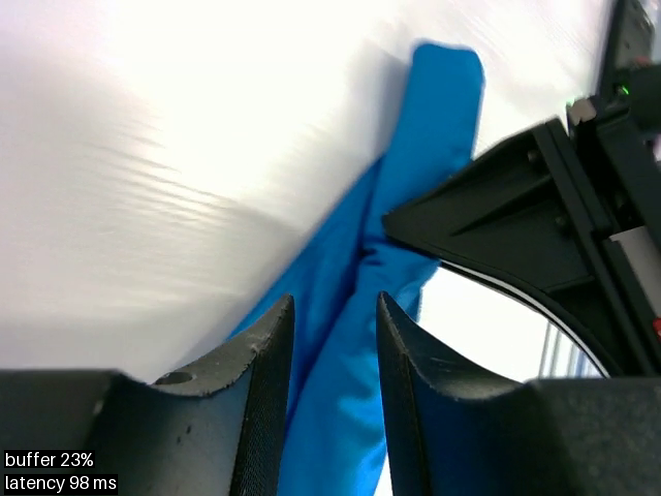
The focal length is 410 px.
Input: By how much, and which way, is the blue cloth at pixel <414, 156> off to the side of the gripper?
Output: Right: 4.0 cm
